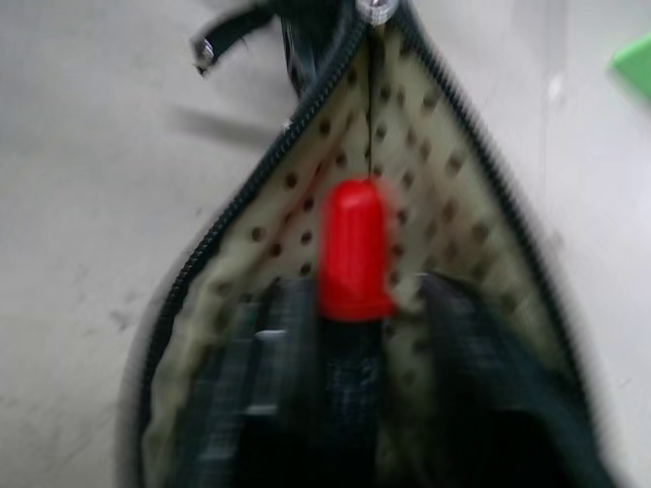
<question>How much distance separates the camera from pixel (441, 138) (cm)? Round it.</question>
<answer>9 centimeters</answer>
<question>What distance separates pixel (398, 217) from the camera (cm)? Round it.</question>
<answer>10 centimeters</answer>
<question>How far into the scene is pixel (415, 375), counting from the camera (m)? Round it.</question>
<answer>0.09 meters</answer>
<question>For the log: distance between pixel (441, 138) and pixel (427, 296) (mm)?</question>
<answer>37 millimeters</answer>
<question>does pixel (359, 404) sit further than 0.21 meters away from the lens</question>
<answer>no</answer>
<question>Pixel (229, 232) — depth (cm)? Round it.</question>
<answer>9 centimeters</answer>
